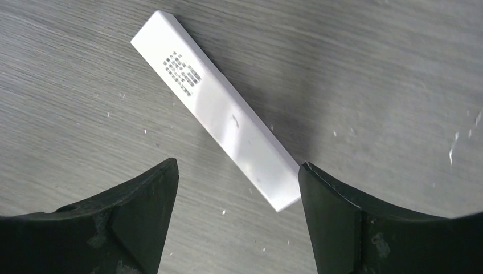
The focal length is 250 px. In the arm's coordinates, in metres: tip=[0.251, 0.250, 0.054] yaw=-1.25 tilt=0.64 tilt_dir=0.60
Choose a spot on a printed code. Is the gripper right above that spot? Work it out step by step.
Printed code: at (185, 75)
Where the gripper would land: (243, 156)
Offset right in the picture: about -0.038 m
Offset up in the picture: about 0.052 m
Picture right, in the arm's axes = (cos(yaw), sin(yaw)) = (cos(-1.25), sin(-1.25)) = (0.315, -0.949)
Picture up, in the arm's axes = (-sin(yaw), cos(yaw)) = (0.949, 0.315)
Move = offset right * picture right + offset up * picture up = -0.038 * (0.315, -0.949) + 0.052 * (0.949, 0.315) = (0.037, 0.052) m
Target = tip + move = (0.251, 0.250) + (0.037, 0.052) = (0.288, 0.302) m
Distance to move = sqrt(0.037^2 + 0.052^2) = 0.064 m
Lined up (within 0.02 m)? 0.064 >= 0.02, so no
